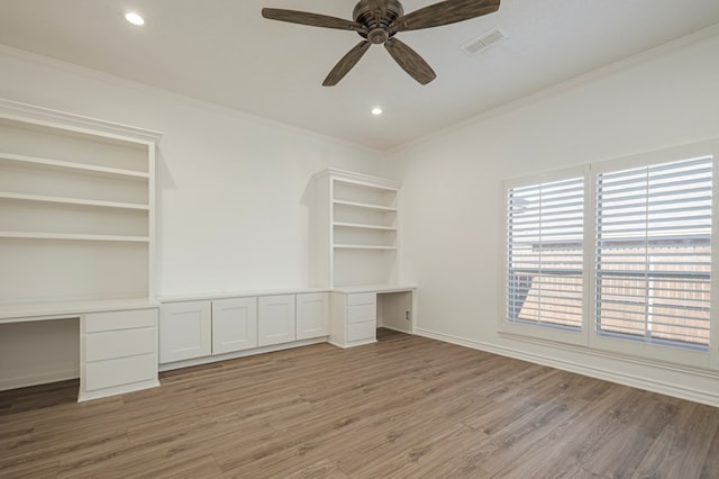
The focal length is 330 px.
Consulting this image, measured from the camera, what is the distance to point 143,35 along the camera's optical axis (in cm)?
275

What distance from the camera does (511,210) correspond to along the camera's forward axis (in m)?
3.93

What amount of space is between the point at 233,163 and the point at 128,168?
1117 mm

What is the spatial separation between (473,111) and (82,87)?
428 centimetres

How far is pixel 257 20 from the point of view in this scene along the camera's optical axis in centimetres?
257

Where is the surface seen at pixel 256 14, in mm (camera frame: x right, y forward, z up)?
(-779, 2508, 1708)

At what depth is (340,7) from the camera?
2.42m

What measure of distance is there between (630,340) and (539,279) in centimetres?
92

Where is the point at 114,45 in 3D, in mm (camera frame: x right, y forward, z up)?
(-2138, 2881, 1688)

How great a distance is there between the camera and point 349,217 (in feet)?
17.2

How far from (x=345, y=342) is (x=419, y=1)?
11.8 feet

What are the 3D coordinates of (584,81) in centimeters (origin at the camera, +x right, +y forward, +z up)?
(226, 331, 158)

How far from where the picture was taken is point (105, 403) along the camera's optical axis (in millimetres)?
2668

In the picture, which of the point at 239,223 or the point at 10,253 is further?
the point at 239,223

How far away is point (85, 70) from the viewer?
10.7 feet

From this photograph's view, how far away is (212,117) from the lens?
13.2ft

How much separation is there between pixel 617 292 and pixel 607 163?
122 cm

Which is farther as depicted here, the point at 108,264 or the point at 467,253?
the point at 467,253

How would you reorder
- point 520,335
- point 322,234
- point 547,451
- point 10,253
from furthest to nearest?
1. point 322,234
2. point 520,335
3. point 10,253
4. point 547,451

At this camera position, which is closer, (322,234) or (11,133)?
(11,133)

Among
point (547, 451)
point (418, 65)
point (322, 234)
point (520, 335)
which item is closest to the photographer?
point (547, 451)

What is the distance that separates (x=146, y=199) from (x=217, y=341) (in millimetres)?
1696

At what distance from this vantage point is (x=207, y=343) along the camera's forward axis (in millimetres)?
3555
